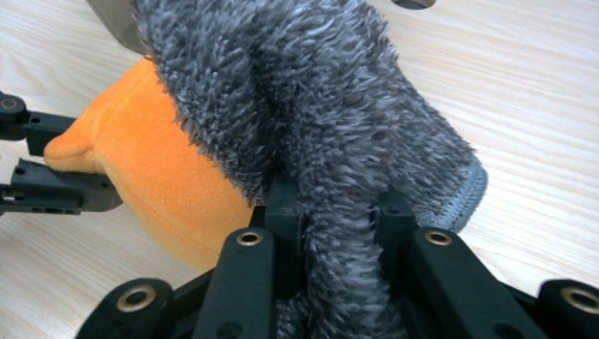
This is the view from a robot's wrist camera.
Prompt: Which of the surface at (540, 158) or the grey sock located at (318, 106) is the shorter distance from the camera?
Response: The grey sock located at (318, 106)

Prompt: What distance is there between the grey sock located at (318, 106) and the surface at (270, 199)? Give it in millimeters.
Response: 26 millimetres

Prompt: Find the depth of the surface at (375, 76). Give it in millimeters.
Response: 73 millimetres

